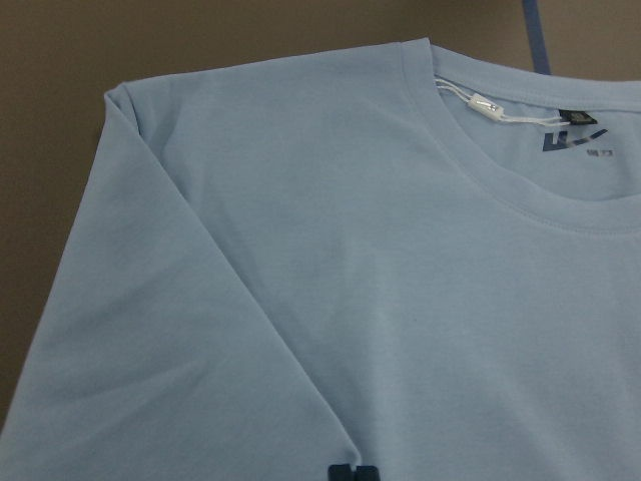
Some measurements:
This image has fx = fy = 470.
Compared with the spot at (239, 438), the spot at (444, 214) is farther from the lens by 42 mm.
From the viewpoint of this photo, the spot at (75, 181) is 208 mm away.
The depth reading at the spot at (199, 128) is 225 mm.
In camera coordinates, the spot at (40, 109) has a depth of 221 mm.
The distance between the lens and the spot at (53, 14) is 245 mm.
